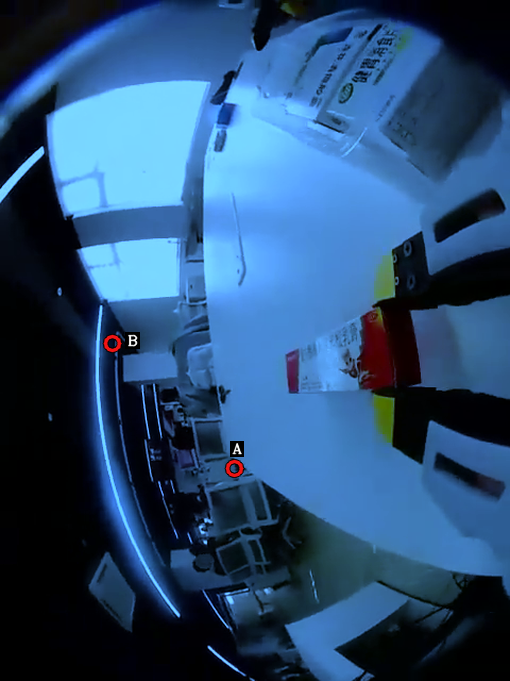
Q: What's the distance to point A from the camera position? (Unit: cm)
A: 226.9 centimetres
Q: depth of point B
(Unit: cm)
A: 459.9 centimetres
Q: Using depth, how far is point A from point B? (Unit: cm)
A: 447.8 centimetres
